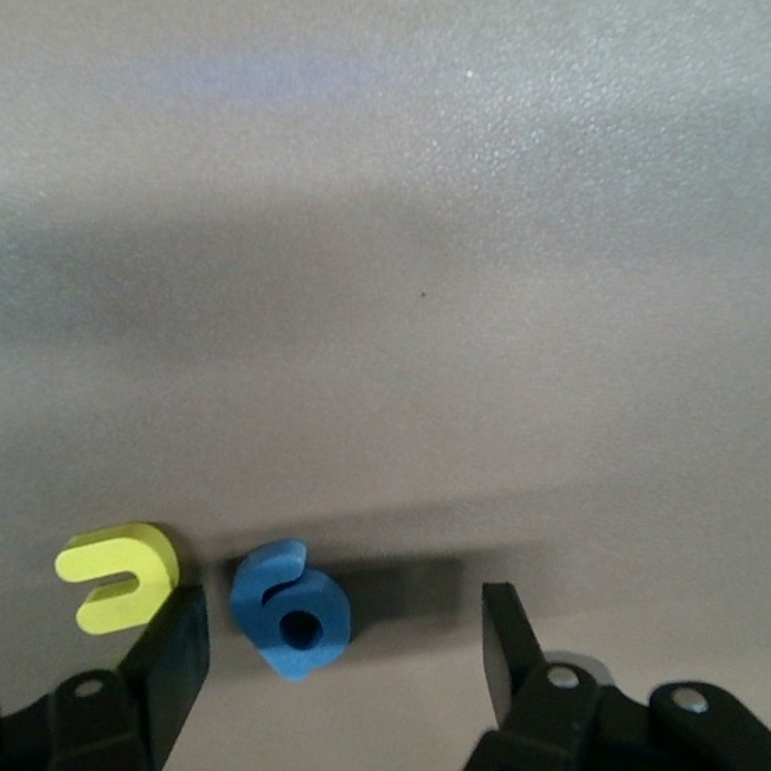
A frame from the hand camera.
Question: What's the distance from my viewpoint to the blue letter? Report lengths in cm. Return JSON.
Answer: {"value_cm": 15.5}

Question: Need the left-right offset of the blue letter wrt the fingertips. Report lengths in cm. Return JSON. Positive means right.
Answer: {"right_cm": -1.2}

